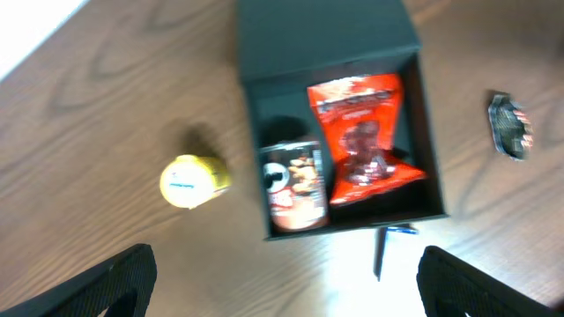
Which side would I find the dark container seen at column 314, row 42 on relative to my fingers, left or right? right
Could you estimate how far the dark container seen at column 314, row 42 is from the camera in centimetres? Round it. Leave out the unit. 32
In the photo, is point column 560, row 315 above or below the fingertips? below
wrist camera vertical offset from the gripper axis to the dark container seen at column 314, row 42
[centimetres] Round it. up 5
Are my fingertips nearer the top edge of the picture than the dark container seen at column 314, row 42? no
